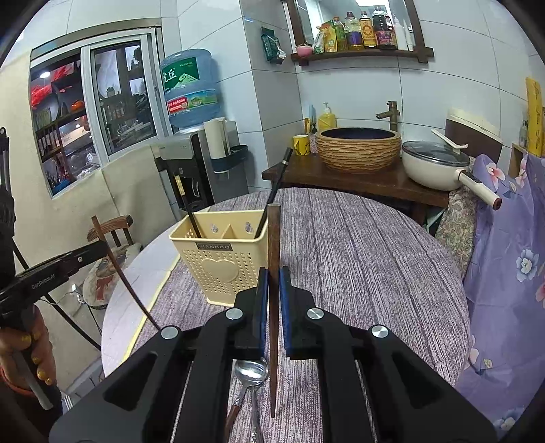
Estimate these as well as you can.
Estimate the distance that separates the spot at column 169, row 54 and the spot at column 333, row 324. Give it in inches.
55.1 in
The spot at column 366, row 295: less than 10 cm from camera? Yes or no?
no
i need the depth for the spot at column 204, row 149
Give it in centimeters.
84.0 cm
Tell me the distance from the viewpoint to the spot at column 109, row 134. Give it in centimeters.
76.1 cm
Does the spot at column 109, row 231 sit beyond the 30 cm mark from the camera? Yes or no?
yes
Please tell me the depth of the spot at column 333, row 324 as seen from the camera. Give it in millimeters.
68 mm
